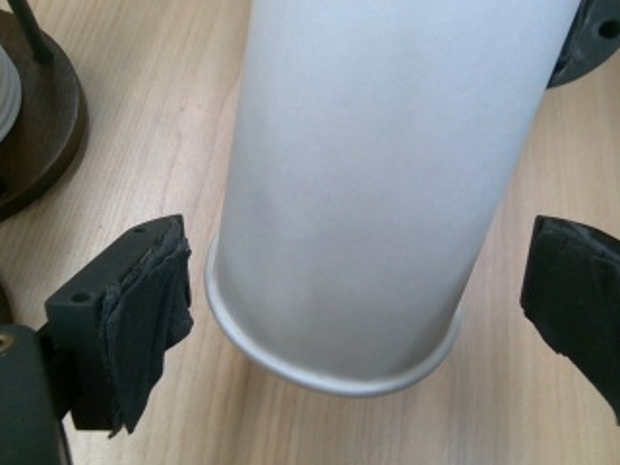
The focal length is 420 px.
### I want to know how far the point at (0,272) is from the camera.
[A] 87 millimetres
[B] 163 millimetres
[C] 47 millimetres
B

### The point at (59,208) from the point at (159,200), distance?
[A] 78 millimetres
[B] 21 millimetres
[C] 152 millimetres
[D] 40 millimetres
D

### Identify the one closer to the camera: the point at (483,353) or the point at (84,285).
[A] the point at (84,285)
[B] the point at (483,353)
A

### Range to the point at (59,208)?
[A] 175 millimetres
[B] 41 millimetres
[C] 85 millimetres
A

